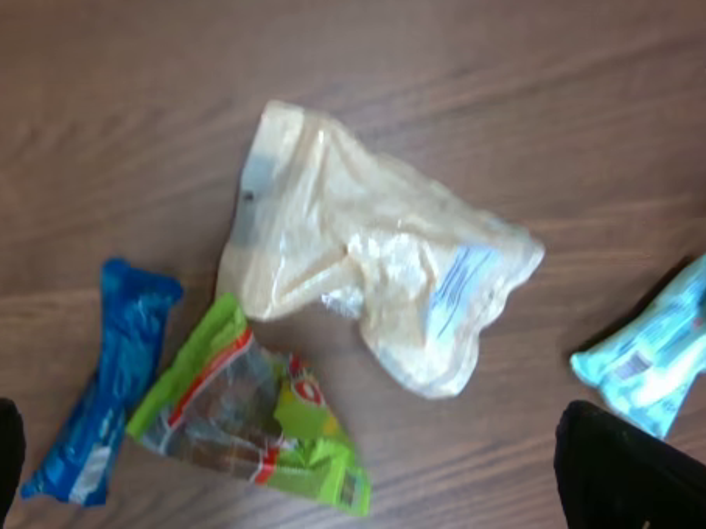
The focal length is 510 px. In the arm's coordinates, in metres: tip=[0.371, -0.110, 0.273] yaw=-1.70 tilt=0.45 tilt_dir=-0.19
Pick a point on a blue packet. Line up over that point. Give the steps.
Blue packet: pixel (140, 294)
Spot straight below the gripper: (269, 301)
Gap right in the picture ≈ -0.087 m
Gap up in the picture ≈ 0.003 m
Picture right, in the arm's axes = (cos(yaw), sin(yaw)) = (cos(-1.70), sin(-1.70)) = (-0.129, -0.992)
Picture up, in the arm's axes = (-sin(yaw), cos(yaw)) = (0.992, -0.129)
Move = gap right · picture right + gap up · picture up = -0.087 · (-0.129, -0.992) + 0.003 · (0.992, -0.129) = (0.014, 0.086) m
Goal = tip + move = (0.371, -0.110) + (0.014, 0.086) = (0.385, -0.024) m
Distance to move = √(0.014² + 0.086²) = 0.087 m
Lined up before the move (within 0.02 m)? 0.087 ≥ 0.02, so no
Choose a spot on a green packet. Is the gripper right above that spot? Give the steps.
Green packet: pixel (234, 414)
Spot straight below the gripper: (269, 301)
Gap right in the picture ≈ -0.021 m
Gap up in the picture ≈ -0.070 m
Picture right, in the arm's axes = (cos(yaw), sin(yaw)) = (cos(-1.70), sin(-1.70)) = (-0.129, -0.992)
Picture up, in the arm's axes = (-sin(yaw), cos(yaw)) = (0.992, -0.129)
Move = gap right · picture right + gap up · picture up = -0.021 · (-0.129, -0.992) + (-0.070) · (0.992, -0.129) = (-0.067, 0.030) m
Goal = tip + move = (0.371, -0.110) + (-0.067, 0.030) = (0.304, -0.080) m
Distance to move = √((-0.067)² + 0.030²) = 0.073 m
Lined up (within 0.02 m)? 0.073 ≥ 0.02, so no
